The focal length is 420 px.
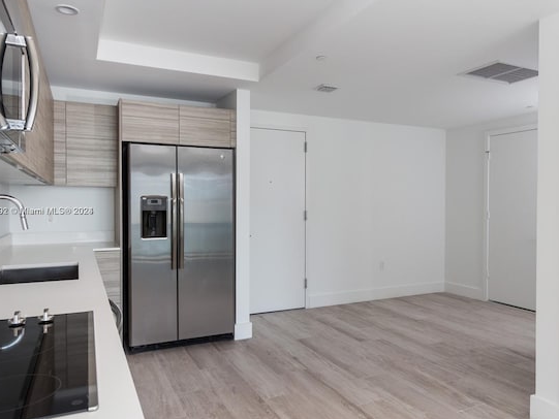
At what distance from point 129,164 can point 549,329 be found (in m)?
3.34

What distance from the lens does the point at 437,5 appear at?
2.30 meters

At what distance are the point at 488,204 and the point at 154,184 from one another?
4.33m

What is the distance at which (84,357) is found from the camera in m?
1.12

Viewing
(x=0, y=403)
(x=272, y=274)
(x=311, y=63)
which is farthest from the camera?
(x=272, y=274)

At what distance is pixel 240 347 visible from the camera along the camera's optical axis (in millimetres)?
3920

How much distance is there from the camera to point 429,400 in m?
2.79

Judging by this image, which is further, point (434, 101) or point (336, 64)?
point (434, 101)

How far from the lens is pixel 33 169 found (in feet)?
7.63

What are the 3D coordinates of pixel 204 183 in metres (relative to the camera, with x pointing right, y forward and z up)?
(-0.70, 3.99, 0.25)

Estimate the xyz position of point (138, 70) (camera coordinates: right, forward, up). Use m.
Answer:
(-1.15, 3.52, 1.14)

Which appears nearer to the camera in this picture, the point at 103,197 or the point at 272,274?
the point at 103,197

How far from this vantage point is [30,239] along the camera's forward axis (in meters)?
3.99

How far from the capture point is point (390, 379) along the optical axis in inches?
124

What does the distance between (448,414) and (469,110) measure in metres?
3.62

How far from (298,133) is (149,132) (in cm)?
203

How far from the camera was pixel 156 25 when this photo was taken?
2995 millimetres

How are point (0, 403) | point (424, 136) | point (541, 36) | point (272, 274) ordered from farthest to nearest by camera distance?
point (424, 136)
point (272, 274)
point (541, 36)
point (0, 403)

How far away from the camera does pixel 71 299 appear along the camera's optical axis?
1823mm

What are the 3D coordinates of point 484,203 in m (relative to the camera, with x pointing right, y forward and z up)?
(2.79, 5.71, 0.08)

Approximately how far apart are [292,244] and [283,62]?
2.53 m

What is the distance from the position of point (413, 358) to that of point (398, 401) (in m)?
0.86

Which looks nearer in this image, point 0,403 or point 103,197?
point 0,403
